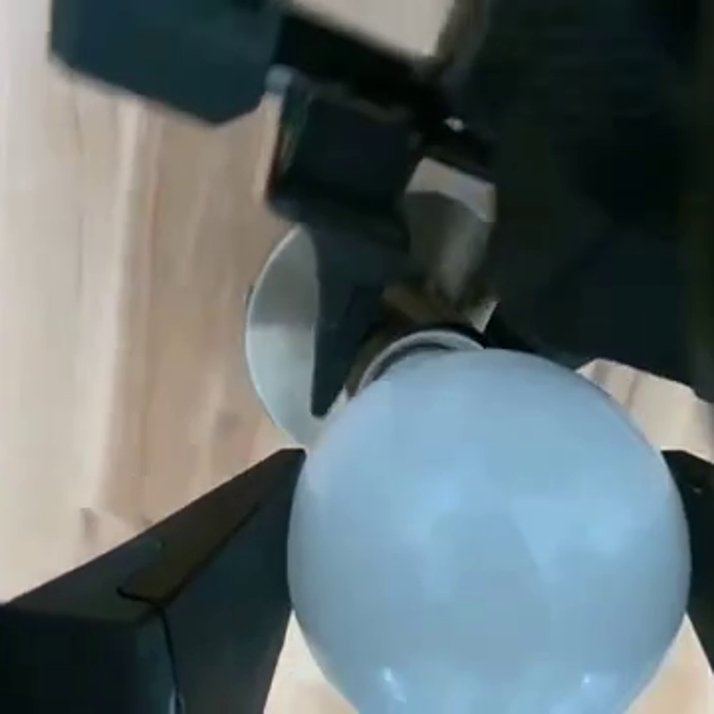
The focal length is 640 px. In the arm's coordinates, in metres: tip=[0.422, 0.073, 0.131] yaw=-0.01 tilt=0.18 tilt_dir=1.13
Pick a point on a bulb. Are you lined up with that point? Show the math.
Bulb: pixel (490, 562)
Spot straight below the gripper: (491, 470)
Error right in the picture ≈ -0.005 m
Error up in the picture ≈ 0.000 m
Picture right, in the arm's axes = (cos(yaw), sin(yaw)) = (cos(-0.01), sin(-0.01)) = (1.000, -0.010)
Picture up, in the arm's axes = (-sin(yaw), cos(yaw)) = (0.010, 1.000)
Move = error right · picture right + error up · picture up = -0.005 · (1.000, -0.010) + 0.000 · (0.010, 1.000) = (-0.005, 0.000) m
New position = tip + move = (0.422, 0.073) + (-0.005, 0.000) = (0.417, 0.073) m
Distance to move = √((-0.005)² + 0.000²) = 0.005 m
Lined up (within 0.02 m)? 0.005 < 0.02, so yes
